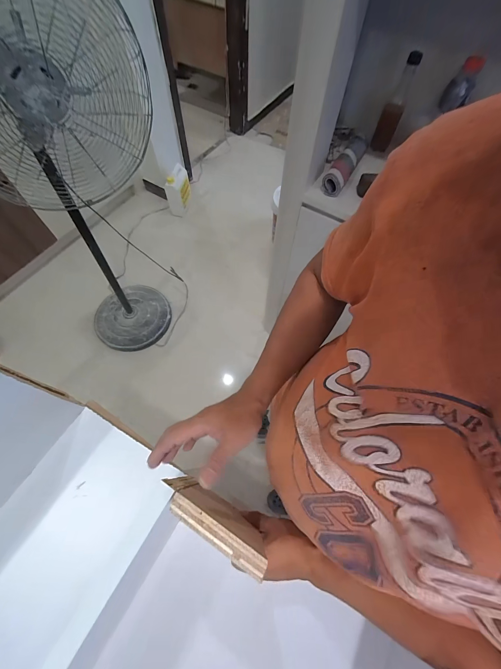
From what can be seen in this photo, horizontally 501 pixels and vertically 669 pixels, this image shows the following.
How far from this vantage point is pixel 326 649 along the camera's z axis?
0.406 metres

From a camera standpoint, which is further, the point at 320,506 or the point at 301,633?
the point at 301,633

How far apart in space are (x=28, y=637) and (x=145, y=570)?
0.170 m

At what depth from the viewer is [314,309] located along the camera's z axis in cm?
39.3

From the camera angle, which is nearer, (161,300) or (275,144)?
(161,300)

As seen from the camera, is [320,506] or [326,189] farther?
[326,189]

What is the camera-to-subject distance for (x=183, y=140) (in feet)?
6.588

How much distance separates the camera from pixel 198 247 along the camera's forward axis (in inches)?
65.15

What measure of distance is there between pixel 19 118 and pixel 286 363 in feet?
3.065

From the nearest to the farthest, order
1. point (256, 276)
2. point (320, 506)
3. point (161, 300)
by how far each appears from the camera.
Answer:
point (320, 506) < point (161, 300) < point (256, 276)

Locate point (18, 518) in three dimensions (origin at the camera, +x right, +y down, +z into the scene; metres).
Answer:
(-0.402, 0.317, 0.471)

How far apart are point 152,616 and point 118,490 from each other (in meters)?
0.186

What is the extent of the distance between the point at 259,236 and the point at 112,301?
0.952 m

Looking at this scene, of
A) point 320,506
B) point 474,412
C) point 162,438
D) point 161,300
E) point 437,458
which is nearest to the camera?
point 474,412

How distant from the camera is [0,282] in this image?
1552 mm

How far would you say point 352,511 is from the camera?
0.270m

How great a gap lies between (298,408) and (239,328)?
1.223 meters

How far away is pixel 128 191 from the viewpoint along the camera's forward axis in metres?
1.984

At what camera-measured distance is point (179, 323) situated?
1498mm

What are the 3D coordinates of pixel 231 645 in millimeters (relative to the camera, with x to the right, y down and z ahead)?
(-29, 476, 416)

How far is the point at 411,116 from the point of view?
30.51 inches

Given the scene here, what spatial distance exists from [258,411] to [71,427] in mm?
401

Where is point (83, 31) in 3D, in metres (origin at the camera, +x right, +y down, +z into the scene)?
(-0.400, -0.724, 0.651)
